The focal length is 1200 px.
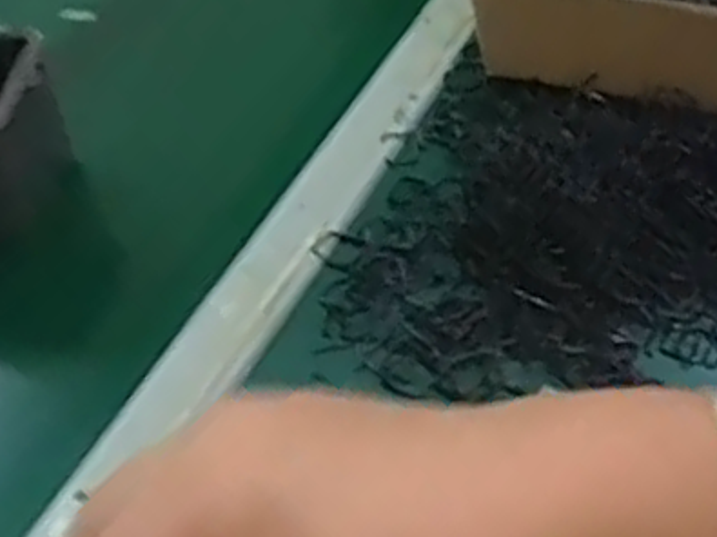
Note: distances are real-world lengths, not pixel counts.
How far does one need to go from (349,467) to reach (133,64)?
3.107 feet

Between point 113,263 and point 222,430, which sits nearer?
point 222,430

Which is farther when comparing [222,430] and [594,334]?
[594,334]

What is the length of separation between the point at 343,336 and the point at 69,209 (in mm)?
210

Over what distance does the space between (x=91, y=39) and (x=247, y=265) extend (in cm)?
57.0

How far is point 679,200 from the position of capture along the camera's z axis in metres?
0.595

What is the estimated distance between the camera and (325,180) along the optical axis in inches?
27.28

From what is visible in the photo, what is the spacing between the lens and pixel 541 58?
2.299ft

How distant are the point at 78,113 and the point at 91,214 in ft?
1.352

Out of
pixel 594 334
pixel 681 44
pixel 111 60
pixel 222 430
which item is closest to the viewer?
pixel 222 430

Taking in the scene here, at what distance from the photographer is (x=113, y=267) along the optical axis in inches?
30.45

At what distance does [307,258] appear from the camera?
0.637 metres

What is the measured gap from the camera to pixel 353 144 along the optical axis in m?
0.717

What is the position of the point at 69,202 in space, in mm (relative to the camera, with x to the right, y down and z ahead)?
(-160, -37, 730)

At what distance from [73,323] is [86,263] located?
0.037 m

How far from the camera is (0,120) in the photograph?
25.56 inches

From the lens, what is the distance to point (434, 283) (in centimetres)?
61.0

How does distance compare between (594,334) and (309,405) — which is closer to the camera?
(309,405)

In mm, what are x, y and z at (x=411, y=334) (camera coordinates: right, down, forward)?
(26, 32, 593)

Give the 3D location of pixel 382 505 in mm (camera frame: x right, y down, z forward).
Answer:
(6, 58, 300)

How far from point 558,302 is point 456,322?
0.166ft

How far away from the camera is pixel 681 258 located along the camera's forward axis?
584 mm

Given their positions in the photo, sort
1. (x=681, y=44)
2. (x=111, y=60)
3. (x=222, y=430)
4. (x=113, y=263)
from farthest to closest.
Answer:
1. (x=111, y=60)
2. (x=113, y=263)
3. (x=681, y=44)
4. (x=222, y=430)
